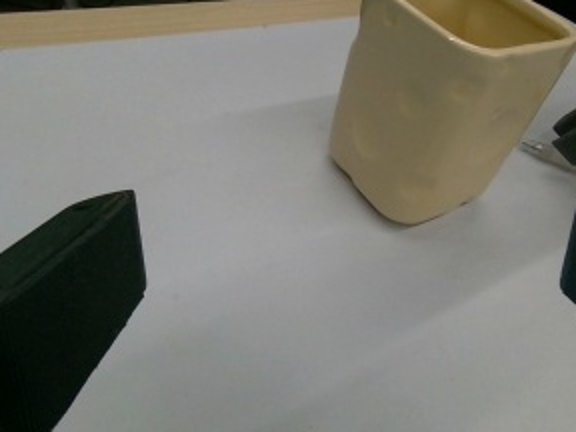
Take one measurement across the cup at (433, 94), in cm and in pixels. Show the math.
Real span ≈ 10.0 cm
Edge pixels: (350, 48), (518, 141)
Span in the image = √((518 - 350)² + (141 - 48)²) = 192 px
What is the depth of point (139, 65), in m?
0.309
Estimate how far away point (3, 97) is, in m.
0.262
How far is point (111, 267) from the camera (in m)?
0.077
